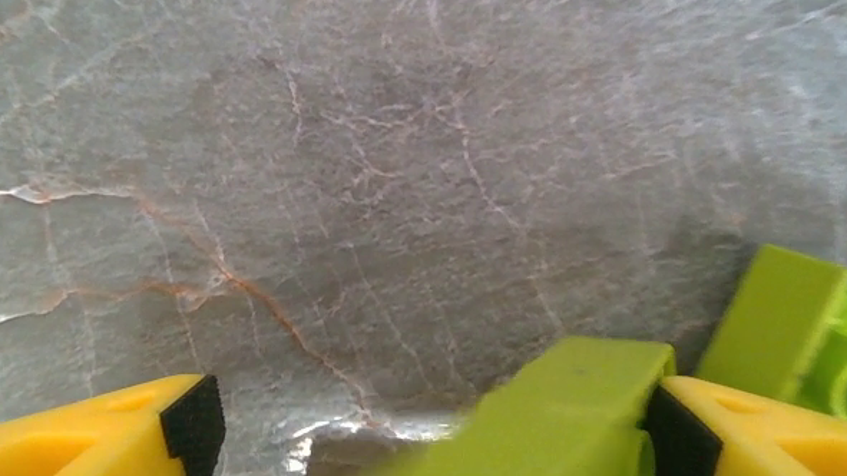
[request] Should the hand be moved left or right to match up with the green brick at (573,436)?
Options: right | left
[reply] right
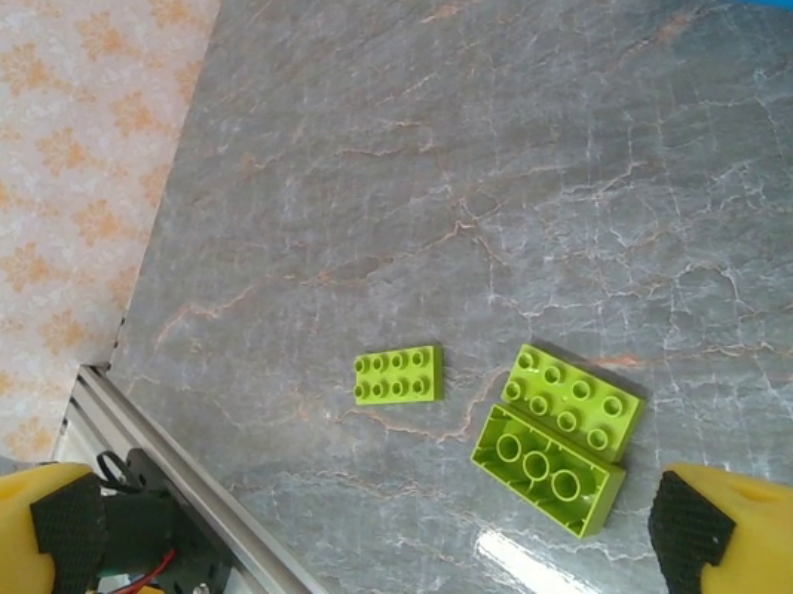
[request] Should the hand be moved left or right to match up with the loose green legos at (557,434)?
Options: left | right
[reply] right
